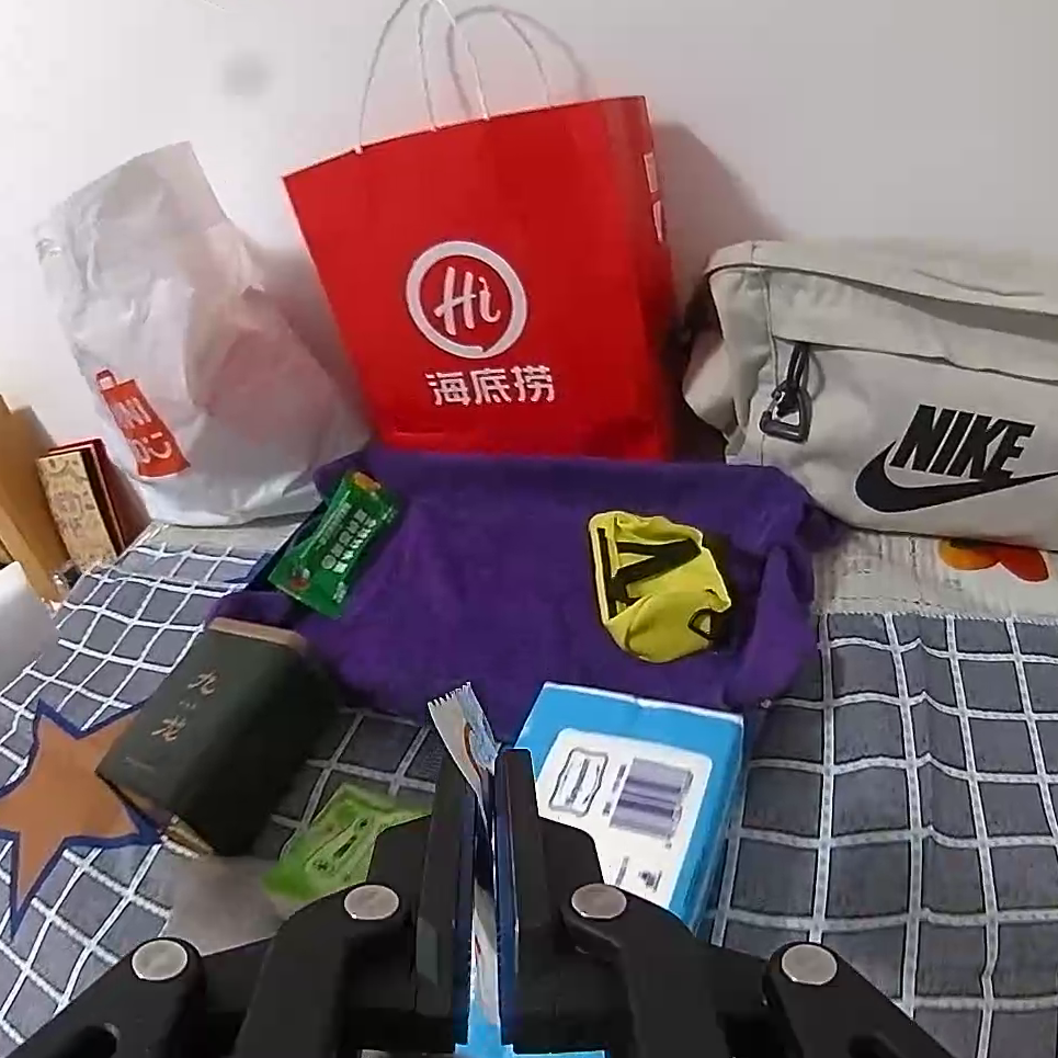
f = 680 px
With pixel columns counted from the left edge, is the green packet at <339, 541>'s column minus the centre column negative or positive?
Negative.
If the image is given a quarter turn clockwise, would the yellow pouch end up below or above the thin white sachet at <459, 723>?
Below.
With a depth crop keeping only points farther than some threshold, which of the yellow pouch or the blue tissue pack could be kept while the other is removed?
The yellow pouch.
If you listed the objects in the order a Hebrew reader scans a line, which comes first, the yellow pouch or the thin white sachet at <459, 723>?
The yellow pouch.
If a grasp were aimed at the exact centre of this view, on which side of the grey Nike bag at <941, 399> would the gripper close, left or right?
Left.
Is it false that the blue tissue pack is closer to the camera than the yellow pouch?
No.
